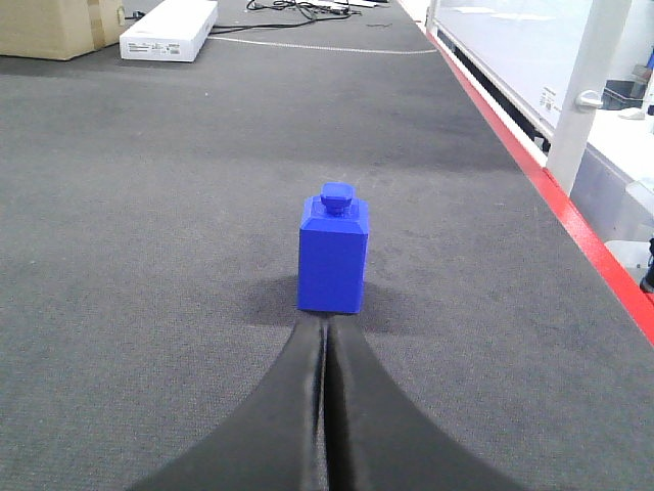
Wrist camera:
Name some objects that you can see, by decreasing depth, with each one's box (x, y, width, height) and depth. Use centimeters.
1. white power strip: [120, 0, 98, 62], 108.4 cm
2. cardboard box: [0, 0, 125, 60], 94.8 cm
3. blue plastic bottle: [297, 182, 72, 131], 33.9 cm

